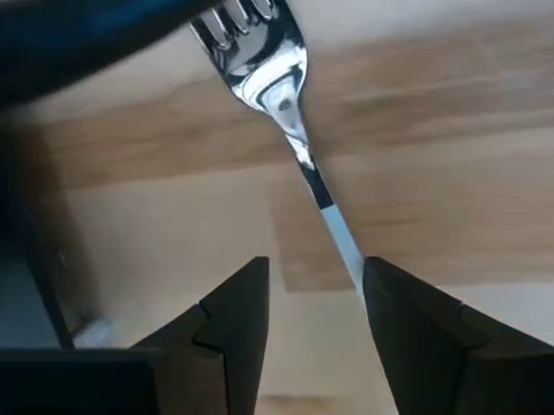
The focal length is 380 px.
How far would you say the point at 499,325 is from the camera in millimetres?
65

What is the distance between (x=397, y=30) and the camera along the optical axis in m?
0.090

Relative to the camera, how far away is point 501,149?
0.093 metres

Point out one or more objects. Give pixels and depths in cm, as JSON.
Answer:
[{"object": "fork", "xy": [285, 114], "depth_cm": 10.1}]

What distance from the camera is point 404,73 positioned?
0.093 meters

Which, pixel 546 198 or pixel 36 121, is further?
pixel 36 121

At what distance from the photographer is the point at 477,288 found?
0.106 m

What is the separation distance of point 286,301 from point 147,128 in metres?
0.069

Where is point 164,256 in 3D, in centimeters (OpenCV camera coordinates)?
(-3.8, 1.6, 12.5)

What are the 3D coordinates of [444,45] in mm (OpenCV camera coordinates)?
(40, -39, 89)

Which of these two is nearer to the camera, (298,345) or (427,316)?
(427,316)

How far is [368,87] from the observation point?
0.096 metres

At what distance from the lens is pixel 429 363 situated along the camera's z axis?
0.223 feet

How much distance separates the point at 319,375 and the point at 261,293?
58 mm

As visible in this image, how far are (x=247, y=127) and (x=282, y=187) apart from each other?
0.020 metres

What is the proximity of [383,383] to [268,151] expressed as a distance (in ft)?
0.281

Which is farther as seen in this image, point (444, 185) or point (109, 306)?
point (109, 306)

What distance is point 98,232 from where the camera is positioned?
128 millimetres
